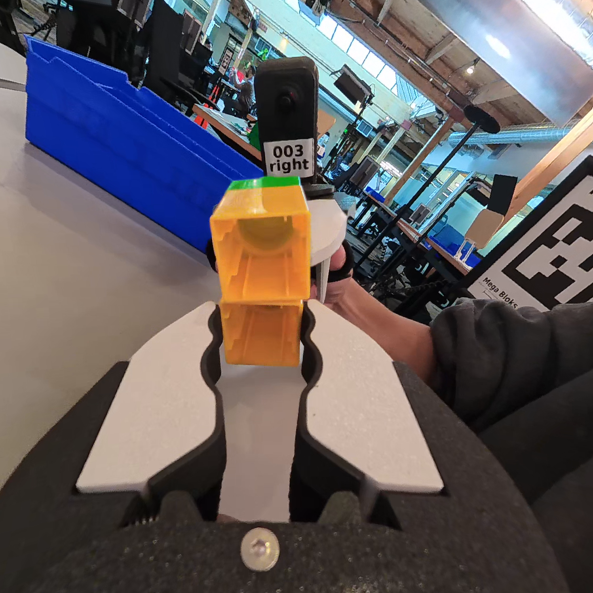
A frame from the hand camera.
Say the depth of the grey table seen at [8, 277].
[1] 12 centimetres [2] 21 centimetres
2
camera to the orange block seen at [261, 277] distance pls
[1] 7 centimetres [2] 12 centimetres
2
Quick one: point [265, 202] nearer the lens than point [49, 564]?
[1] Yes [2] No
2
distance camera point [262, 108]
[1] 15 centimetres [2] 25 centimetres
2
